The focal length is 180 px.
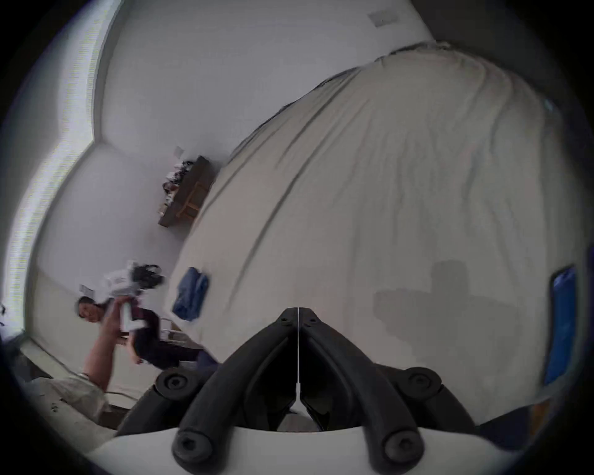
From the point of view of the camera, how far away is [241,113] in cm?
116.9

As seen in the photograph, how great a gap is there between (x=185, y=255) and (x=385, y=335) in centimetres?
112.7

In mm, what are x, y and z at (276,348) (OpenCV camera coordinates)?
(-9, 50, 70)

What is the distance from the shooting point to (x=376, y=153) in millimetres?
339

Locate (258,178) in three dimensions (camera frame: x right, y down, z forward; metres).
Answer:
(-0.160, -0.245, 0.693)

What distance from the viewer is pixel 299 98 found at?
3.362ft

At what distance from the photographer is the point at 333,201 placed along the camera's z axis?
1.186 feet

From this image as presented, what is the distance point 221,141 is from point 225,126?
0.19 m

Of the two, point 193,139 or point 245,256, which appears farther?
point 193,139

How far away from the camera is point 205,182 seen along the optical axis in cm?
172.5

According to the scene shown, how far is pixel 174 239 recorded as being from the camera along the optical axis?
2044 mm

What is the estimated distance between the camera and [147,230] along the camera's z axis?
1757mm

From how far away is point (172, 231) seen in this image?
6.683 ft

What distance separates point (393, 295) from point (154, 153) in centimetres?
251.7

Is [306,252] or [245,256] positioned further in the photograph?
[245,256]

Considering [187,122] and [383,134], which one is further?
[187,122]

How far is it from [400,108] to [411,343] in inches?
21.43

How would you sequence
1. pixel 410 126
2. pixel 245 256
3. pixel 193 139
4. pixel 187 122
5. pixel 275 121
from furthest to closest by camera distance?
pixel 193 139 > pixel 187 122 > pixel 275 121 > pixel 245 256 > pixel 410 126

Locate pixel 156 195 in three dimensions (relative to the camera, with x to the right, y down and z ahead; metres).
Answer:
(-1.917, -0.578, 1.860)

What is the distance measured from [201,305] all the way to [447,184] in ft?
2.45

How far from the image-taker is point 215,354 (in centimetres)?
38.1

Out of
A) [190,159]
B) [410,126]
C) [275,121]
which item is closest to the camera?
[410,126]

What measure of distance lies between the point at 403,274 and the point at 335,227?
15.5 cm
